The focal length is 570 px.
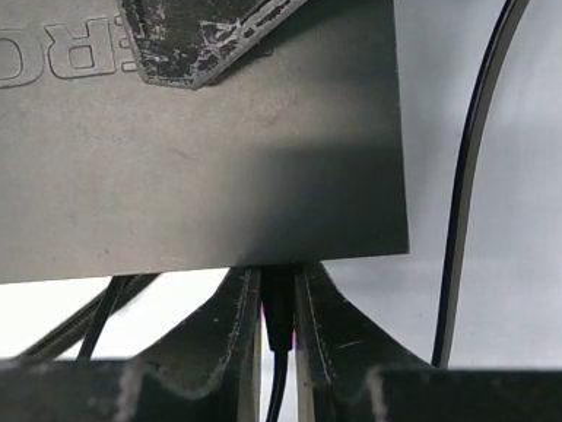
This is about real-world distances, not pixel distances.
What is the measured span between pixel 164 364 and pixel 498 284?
4.25 inches

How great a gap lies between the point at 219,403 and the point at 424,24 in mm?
110

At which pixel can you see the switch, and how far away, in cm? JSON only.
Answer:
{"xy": [102, 164], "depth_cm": 12.3}

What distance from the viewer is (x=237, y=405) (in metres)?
0.080

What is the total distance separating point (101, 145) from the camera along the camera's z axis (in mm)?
122

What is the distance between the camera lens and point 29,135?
122mm

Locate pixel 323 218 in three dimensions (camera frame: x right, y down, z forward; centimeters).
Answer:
(0.9, 0.2, 12.4)

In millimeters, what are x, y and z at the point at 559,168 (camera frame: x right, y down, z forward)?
(72, -11, 146)

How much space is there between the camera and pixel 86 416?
33 mm

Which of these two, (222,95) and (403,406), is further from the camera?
(222,95)

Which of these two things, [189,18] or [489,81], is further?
[489,81]

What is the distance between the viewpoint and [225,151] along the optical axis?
12.1 centimetres

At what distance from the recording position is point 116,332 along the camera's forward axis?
0.543 feet

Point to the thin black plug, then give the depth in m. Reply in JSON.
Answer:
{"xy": [278, 339], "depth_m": 0.137}

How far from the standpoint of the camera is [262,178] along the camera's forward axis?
122 millimetres

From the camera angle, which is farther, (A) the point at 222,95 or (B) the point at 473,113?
(B) the point at 473,113

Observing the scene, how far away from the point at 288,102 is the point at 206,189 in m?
0.025

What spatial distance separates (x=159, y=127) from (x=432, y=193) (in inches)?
2.87

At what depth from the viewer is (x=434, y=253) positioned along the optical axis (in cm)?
15.4
